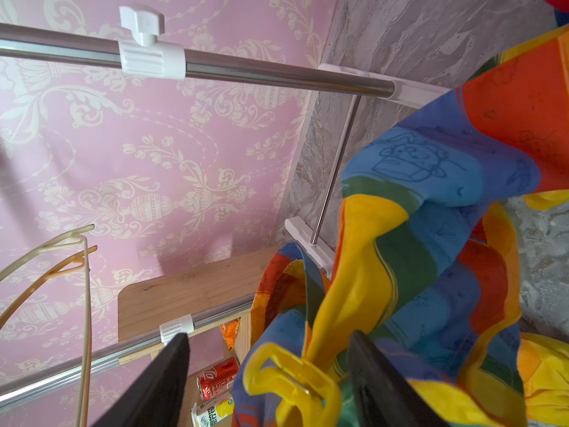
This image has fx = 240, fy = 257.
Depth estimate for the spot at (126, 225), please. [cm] Maybe 55.5 centimetres.
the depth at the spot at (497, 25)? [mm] It's 316 millimetres away.
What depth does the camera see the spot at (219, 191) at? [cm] It's 64.7 centimetres away.
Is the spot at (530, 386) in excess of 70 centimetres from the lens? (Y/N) N
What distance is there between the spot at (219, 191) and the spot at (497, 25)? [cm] ~57.7 centimetres
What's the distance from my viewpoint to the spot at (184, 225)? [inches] The spot at (184, 225) sits about 25.6 inches away.
